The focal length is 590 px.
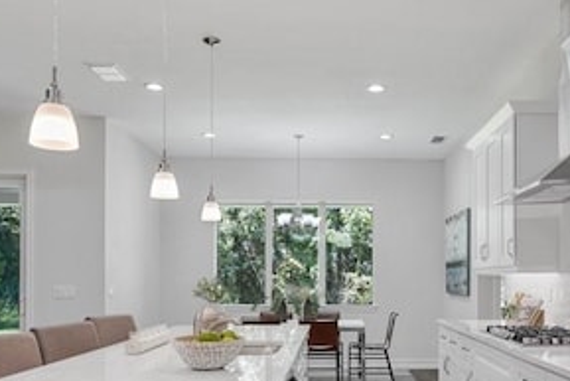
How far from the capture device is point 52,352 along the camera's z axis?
10.0ft

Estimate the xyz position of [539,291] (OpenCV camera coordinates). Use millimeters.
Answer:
(1992, 781, 4364)

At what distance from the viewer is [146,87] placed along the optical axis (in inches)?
214

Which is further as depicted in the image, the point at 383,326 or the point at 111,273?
the point at 383,326

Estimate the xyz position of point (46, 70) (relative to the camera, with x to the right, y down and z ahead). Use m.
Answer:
(-1.84, -0.90, 5.06)

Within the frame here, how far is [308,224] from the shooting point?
27.0 feet

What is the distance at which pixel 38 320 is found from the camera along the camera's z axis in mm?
6150

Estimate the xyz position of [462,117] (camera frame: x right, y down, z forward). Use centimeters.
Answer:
(182, -72, 600)

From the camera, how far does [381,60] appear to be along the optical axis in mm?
4513

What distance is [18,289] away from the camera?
6.25 meters

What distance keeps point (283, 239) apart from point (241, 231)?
580 millimetres

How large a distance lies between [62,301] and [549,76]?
4.98 meters

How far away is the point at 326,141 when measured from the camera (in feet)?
23.7

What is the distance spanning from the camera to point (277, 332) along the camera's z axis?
12.1ft

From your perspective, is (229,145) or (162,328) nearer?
(162,328)

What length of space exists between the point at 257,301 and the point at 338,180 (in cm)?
200

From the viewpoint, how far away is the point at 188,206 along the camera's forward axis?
8305 millimetres

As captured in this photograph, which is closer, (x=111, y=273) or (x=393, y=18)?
(x=393, y=18)

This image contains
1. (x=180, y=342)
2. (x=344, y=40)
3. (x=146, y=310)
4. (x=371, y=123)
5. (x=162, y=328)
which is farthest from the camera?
(x=146, y=310)

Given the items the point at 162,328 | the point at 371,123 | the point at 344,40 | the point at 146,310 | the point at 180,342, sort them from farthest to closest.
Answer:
the point at 146,310 > the point at 371,123 > the point at 344,40 > the point at 162,328 > the point at 180,342

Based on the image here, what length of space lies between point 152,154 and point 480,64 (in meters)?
4.81

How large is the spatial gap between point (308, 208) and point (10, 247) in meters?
3.68

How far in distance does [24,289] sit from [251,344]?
4.02 m
